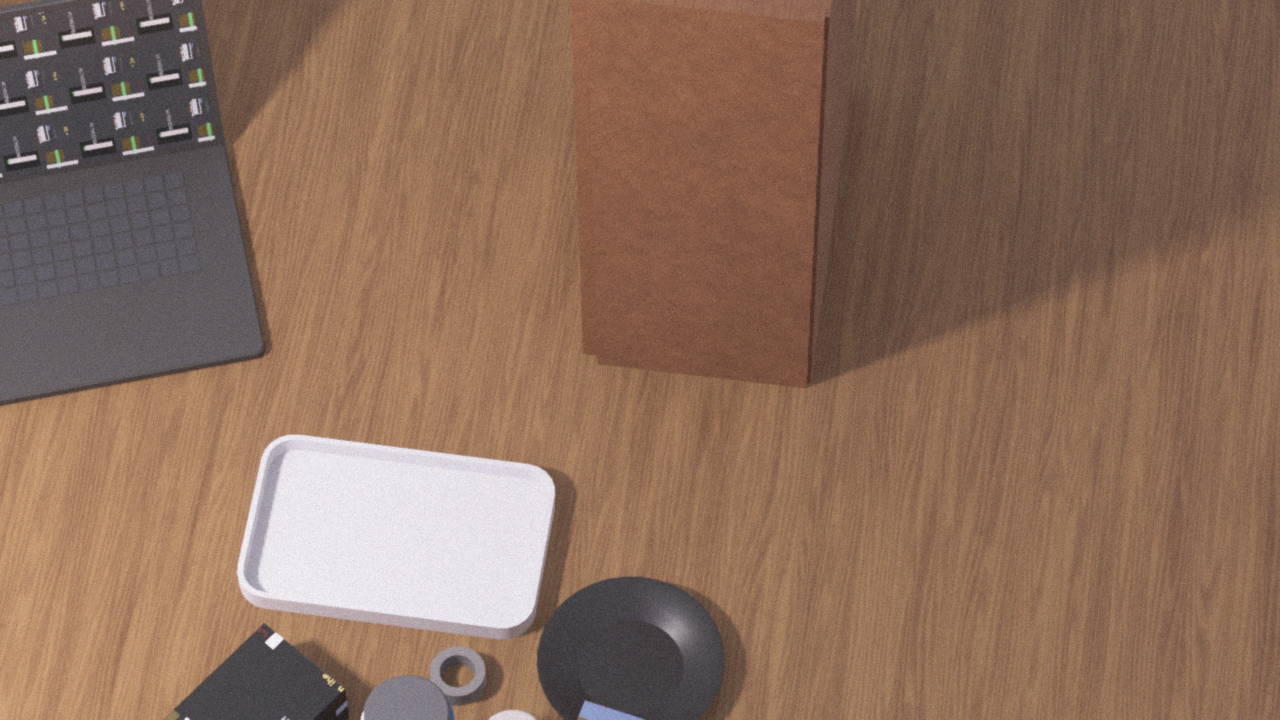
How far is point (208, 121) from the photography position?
13.931ft

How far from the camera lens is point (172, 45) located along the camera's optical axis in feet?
13.667

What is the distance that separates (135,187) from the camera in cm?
424.8

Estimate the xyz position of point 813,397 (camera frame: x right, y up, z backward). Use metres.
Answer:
(0.159, -0.034, -4.141)

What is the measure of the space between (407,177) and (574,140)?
0.163 m

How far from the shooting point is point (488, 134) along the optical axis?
4.291 metres

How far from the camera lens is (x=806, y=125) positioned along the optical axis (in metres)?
3.776

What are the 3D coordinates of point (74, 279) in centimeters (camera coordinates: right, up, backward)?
(-52.5, 7.5, -419.6)

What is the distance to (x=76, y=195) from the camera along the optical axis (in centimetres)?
424.3

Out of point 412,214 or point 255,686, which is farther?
point 412,214

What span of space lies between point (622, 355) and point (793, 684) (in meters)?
0.361

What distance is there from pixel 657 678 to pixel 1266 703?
0.537 meters

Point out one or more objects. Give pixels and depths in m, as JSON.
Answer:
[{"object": "tray", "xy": [397, 536], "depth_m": 4.066}]

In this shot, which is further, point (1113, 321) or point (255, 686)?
point (1113, 321)

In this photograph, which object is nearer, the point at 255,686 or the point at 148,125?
the point at 255,686

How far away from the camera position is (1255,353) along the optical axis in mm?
4162

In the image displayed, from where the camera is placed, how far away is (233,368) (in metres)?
4.161

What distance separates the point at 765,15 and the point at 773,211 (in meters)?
0.290
